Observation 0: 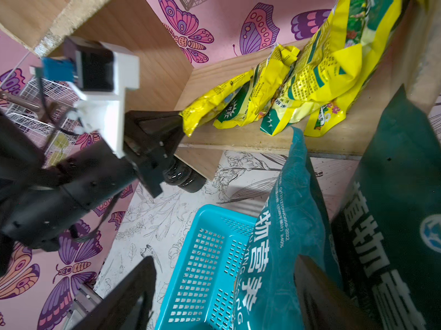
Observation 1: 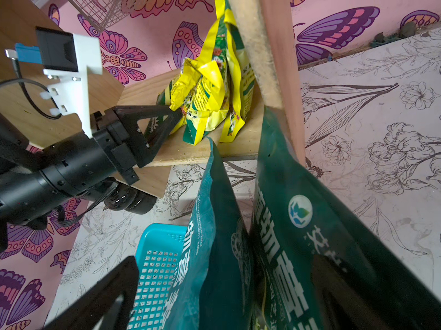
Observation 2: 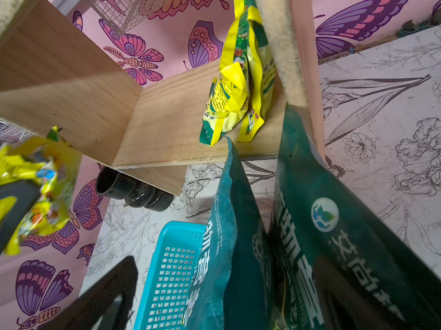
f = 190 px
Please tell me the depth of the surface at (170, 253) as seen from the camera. About 40.2 centimeters.
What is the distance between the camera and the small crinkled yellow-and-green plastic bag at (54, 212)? About 16.8 centimeters.
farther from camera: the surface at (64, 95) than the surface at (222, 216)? Yes.
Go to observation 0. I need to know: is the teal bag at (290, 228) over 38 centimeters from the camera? No.
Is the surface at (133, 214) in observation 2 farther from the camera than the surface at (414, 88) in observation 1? Yes.
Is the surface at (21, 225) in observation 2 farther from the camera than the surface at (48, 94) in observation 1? No.
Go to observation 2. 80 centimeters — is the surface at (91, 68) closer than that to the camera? Yes.
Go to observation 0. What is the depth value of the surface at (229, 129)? About 30.0 centimeters.
